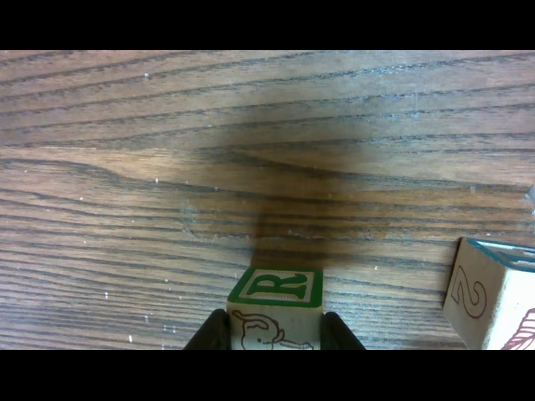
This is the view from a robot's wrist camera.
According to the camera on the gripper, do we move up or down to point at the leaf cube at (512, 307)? Up
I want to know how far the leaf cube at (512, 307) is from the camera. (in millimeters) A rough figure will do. 82 mm
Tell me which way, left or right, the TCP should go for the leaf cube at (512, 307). Right
